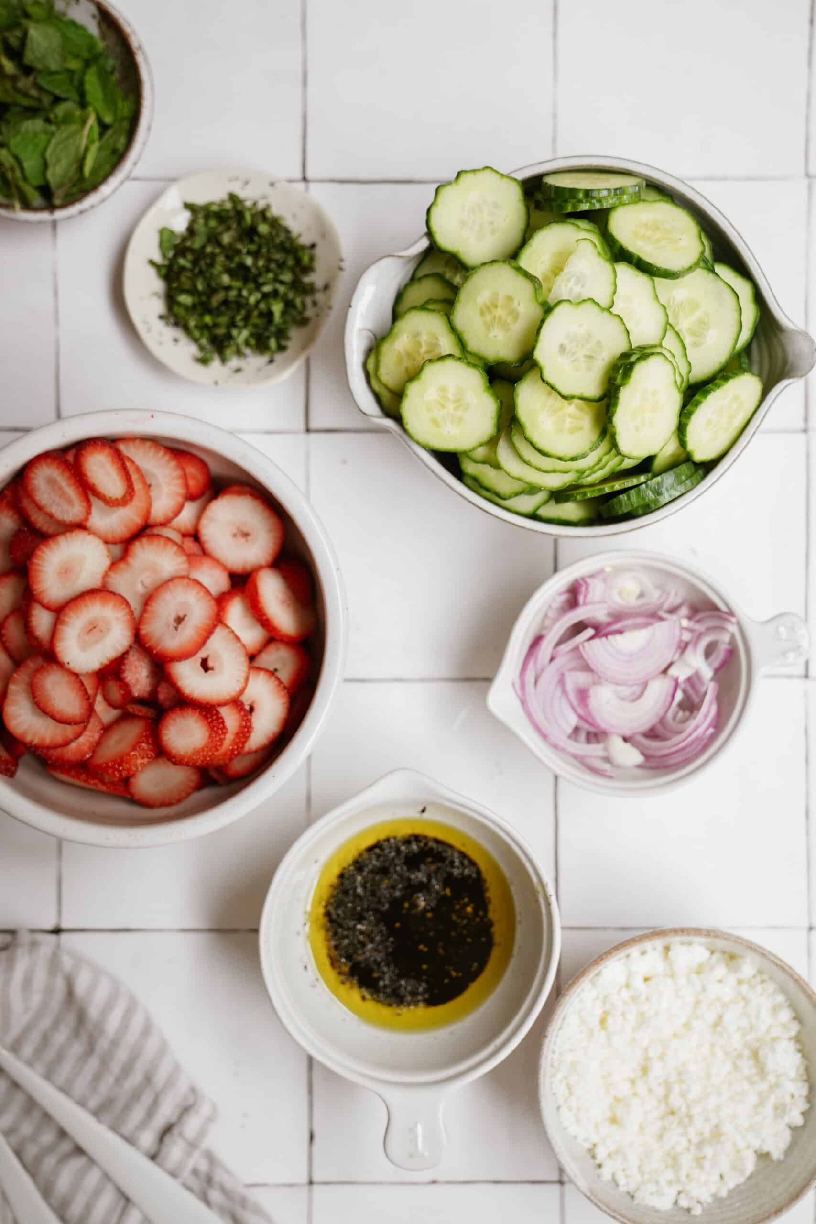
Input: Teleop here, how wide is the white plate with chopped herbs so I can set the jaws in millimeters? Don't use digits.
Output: eighty-eight millimetres
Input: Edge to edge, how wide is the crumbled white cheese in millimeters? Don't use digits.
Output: one hundred two millimetres
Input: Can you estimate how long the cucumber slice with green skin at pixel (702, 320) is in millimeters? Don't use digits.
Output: thirty-eight millimetres
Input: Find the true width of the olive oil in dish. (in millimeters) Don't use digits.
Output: eighty-four millimetres
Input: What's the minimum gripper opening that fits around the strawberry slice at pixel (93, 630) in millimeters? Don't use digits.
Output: twenty-six millimetres
